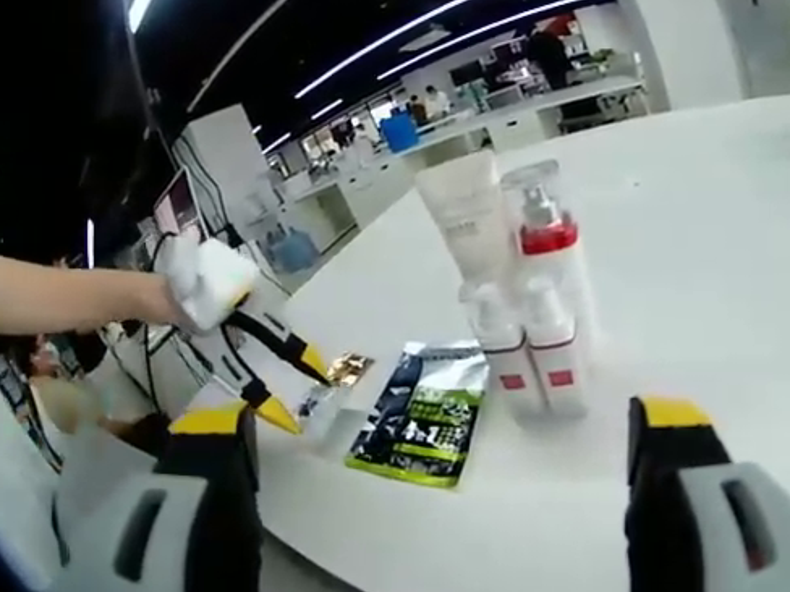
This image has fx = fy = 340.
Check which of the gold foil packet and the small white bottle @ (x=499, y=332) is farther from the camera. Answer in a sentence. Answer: The farther one is the gold foil packet.
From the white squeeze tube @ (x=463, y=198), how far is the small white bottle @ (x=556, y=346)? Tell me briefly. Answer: Roughly 0.110 m.
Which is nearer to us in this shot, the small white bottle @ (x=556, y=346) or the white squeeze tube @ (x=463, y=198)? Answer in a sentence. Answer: Pretty sure it's the small white bottle.
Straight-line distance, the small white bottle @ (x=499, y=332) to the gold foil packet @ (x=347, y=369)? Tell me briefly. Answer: 0.258 m
